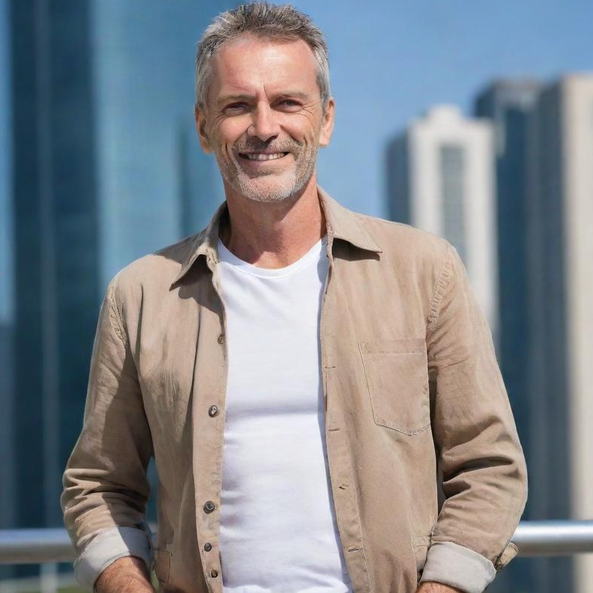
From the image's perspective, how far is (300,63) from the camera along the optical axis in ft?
6.05

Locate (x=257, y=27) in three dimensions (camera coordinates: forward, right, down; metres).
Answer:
(1.84, -0.07, -0.45)

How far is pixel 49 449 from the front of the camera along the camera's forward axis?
5990cm

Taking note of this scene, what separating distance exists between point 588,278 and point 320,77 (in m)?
79.3

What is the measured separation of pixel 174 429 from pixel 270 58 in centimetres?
65

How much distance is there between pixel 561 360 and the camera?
261 feet

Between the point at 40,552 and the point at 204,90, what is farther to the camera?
the point at 40,552

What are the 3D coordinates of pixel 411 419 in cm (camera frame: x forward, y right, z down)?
(179, 19, 20)

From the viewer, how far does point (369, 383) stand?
1775 millimetres

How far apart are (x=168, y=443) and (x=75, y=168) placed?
62.0 meters

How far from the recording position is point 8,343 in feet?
198

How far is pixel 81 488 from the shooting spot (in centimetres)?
195

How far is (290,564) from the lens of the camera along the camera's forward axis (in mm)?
1719

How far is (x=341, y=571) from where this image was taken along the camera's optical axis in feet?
5.66

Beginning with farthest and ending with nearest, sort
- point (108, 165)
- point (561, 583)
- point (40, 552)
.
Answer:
1. point (561, 583)
2. point (108, 165)
3. point (40, 552)

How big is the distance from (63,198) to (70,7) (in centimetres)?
1109

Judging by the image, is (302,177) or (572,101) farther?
(572,101)

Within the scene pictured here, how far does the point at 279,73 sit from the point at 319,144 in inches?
6.1

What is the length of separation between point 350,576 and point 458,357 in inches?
15.7

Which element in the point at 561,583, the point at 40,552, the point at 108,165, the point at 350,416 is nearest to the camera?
the point at 350,416

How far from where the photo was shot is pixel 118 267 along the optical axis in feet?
197

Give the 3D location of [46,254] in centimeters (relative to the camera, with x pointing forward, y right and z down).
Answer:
(6204, -1419, -240)

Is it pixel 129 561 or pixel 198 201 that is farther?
pixel 198 201
